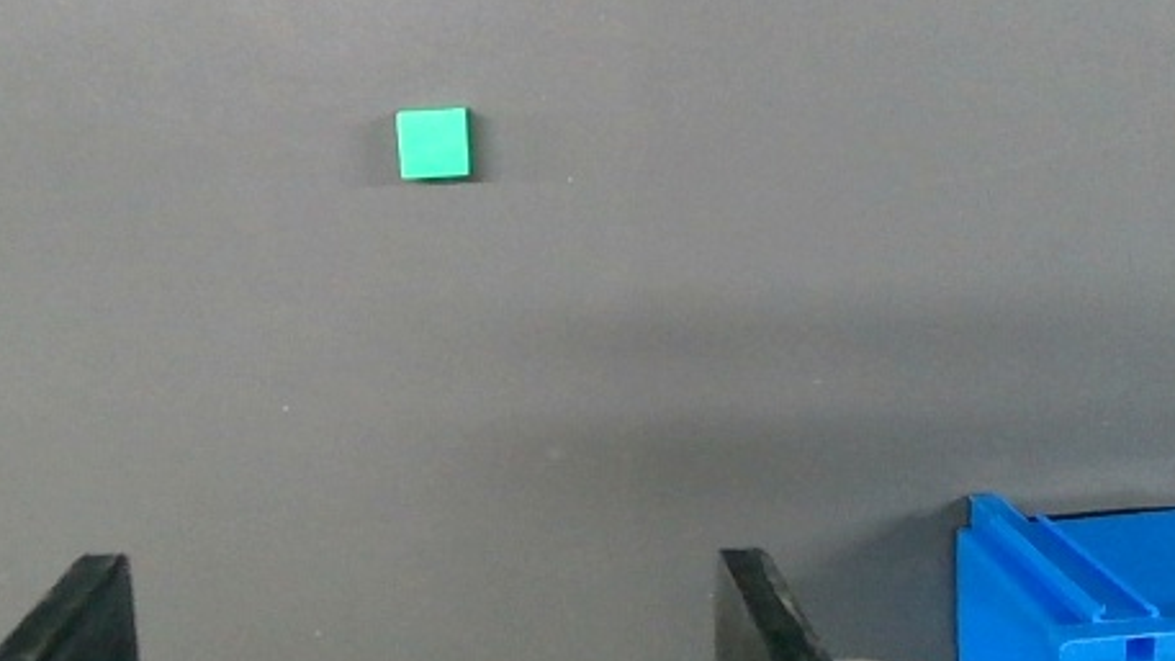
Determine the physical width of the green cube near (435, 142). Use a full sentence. The breadth of the green cube near (435, 142) is about 3.8 centimetres.
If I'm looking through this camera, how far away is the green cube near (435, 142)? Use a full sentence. The range from the camera to the green cube near (435, 142) is 54.5 centimetres.
